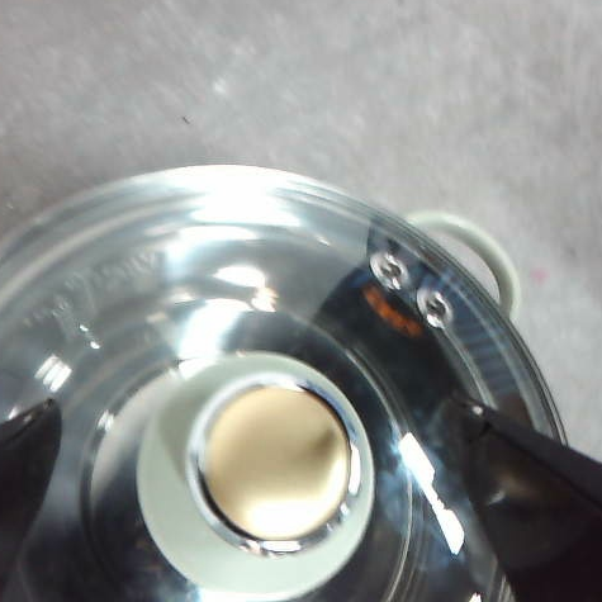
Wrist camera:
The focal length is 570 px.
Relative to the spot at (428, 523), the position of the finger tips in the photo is higher.
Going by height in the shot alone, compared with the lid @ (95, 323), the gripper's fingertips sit lower.
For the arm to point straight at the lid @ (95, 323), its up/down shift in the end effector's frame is 2.7 centimetres down.
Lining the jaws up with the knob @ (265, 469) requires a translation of 0.3 centimetres to the right and 2.3 centimetres down.
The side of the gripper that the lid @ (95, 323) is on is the left.
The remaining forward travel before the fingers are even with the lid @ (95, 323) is 11.7 centimetres.
